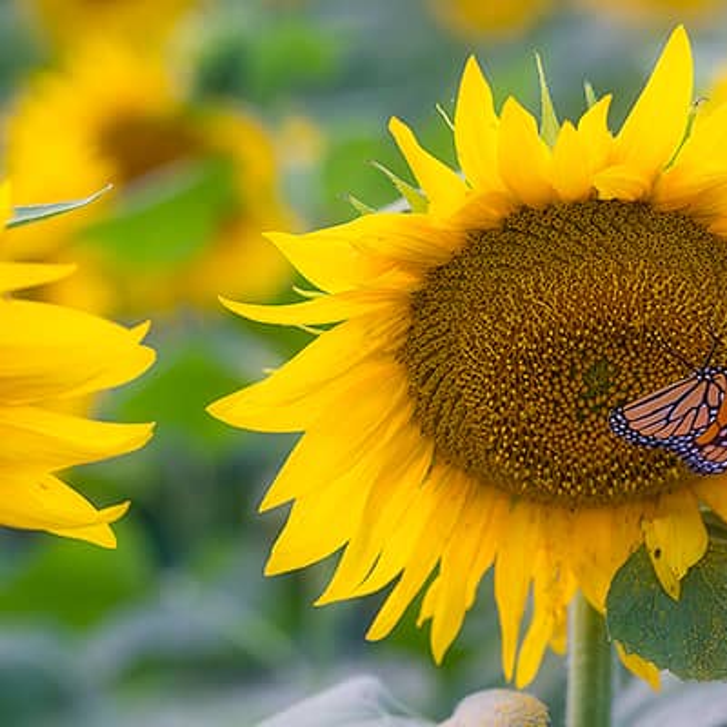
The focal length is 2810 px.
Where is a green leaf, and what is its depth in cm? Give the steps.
Pixel: (168, 215)
Edge pixels: (104, 251), (233, 179)
Size in the image = sqrt((233 - 104)**2 + (251 - 179)**2) = 148 px
True size ~ 8.7 cm
Distance = focal length * true size / size in the image = 2810 * 8.7 / 148 = 165.2 cm
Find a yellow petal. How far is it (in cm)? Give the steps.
Pixel: (309, 378)
Edge pixels: (231, 424), (402, 320)
Size in the image = sqrt((402 - 231)**2 + (424 - 320)**2) = 200 px
True size ~ 7.2 cm
Distance = focal length * true size / size in the image = 2810 * 7.2 / 200 = 101.2 cm
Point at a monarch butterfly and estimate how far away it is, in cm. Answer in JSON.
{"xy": [689, 418], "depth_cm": 96.6}
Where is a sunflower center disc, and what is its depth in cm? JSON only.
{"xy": [577, 344], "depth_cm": 101.9}
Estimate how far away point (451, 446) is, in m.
1.053
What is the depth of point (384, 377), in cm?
104.1
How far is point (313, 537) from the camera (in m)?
1.030
